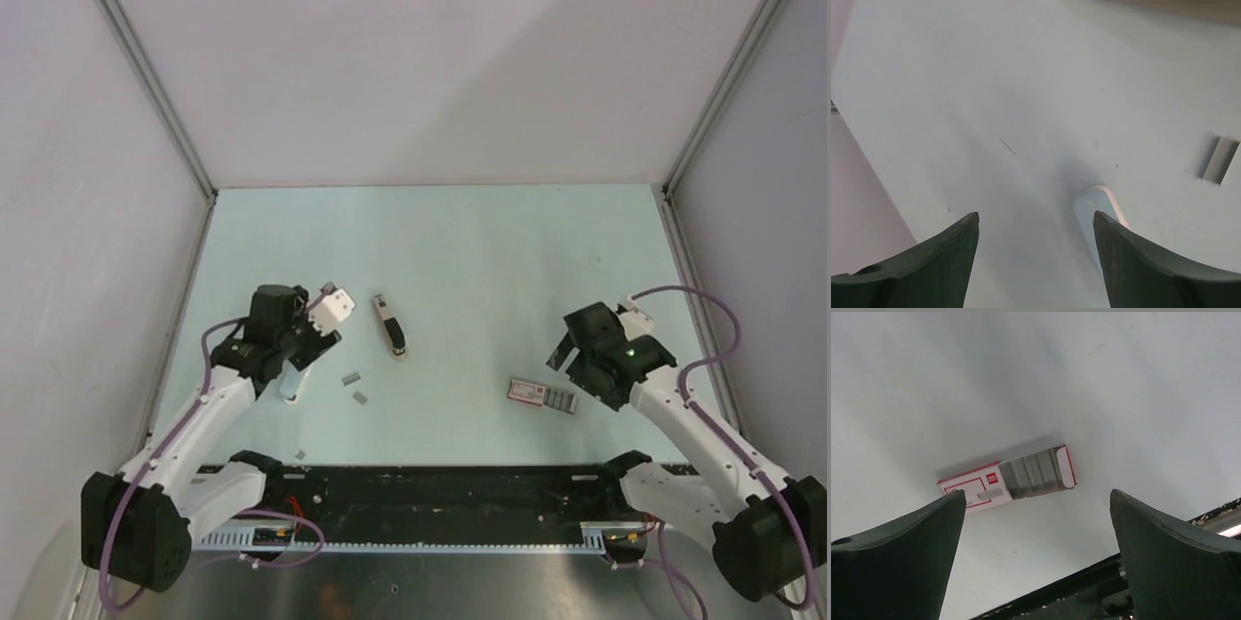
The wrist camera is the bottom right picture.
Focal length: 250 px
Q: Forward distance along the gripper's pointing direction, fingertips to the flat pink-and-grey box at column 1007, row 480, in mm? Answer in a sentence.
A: Along the gripper's pointing direction, the flat pink-and-grey box at column 1007, row 480 lies ahead of the fingertips by 55 millimeters.
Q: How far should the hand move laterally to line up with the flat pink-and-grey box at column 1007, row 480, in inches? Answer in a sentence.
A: Laterally, the flat pink-and-grey box at column 1007, row 480 lies away from the gripper tips by 1.0 inches to the left.
